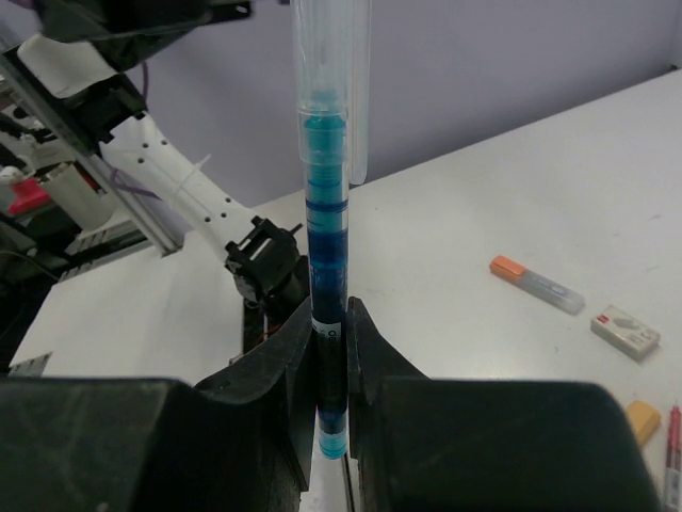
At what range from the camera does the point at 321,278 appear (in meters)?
0.104

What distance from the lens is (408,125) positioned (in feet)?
2.522

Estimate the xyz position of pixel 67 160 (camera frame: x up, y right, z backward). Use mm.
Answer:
(215, -657, -961)

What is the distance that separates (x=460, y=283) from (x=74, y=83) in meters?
0.489

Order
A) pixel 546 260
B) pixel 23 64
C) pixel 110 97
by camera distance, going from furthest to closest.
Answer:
pixel 546 260
pixel 110 97
pixel 23 64

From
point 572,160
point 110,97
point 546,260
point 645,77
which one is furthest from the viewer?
point 645,77

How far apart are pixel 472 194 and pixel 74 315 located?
2.520 feet

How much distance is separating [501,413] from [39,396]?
3.7cm

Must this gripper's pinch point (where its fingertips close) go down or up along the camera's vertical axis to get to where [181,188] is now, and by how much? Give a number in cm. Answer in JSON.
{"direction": "up", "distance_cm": 9.5}

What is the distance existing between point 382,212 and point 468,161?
179 millimetres

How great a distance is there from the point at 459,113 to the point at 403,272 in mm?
356

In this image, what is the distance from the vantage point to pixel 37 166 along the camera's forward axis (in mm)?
934

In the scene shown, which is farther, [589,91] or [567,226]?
[589,91]

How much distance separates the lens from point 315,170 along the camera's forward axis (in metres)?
0.094

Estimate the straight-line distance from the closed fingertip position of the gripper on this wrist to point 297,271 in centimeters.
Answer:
45.9

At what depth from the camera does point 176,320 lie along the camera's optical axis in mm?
685

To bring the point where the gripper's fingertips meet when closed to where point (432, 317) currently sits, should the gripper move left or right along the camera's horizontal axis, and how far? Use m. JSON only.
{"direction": "right", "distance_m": 0.108}

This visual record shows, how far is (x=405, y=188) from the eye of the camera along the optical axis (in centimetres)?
73.1

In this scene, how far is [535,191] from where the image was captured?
0.621m

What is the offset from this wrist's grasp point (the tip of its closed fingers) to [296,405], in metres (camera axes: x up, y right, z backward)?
(-0.014, -0.006, 0.060)

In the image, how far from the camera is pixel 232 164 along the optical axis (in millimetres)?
760

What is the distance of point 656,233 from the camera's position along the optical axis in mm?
502

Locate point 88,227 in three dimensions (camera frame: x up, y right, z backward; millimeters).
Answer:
(63, -652, -1034)

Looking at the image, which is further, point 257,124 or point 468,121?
point 468,121

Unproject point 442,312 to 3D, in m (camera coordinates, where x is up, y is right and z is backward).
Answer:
(-0.074, 0.116, -0.526)

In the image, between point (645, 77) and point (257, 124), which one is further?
point (645, 77)

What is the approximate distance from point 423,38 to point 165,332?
0.633 meters
